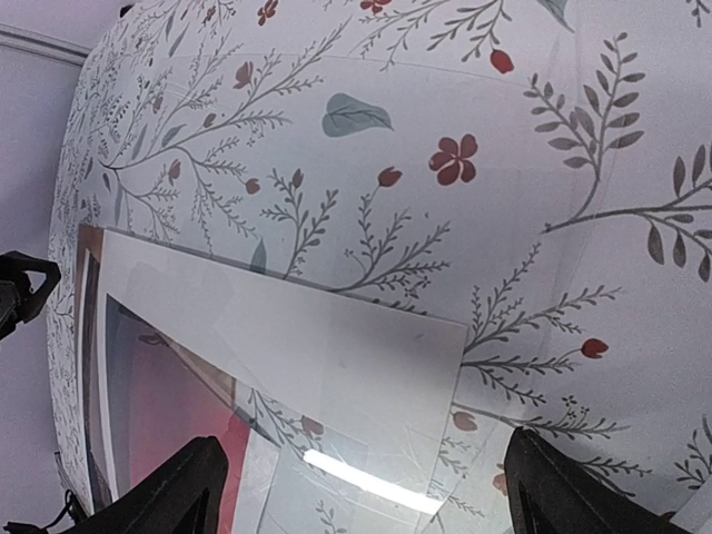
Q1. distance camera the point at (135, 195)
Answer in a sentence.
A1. The camera is separated from the point at (135, 195) by 9.5 inches.

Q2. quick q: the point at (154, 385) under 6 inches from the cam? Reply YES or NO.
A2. NO

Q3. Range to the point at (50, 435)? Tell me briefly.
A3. The scene depth at the point at (50, 435) is 19.4 inches.

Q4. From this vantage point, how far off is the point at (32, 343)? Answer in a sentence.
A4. Looking through the camera, the point at (32, 343) is about 18.6 inches away.

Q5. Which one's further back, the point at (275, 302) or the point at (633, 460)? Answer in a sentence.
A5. Between the point at (275, 302) and the point at (633, 460), the object deeper in the scene is the point at (275, 302).

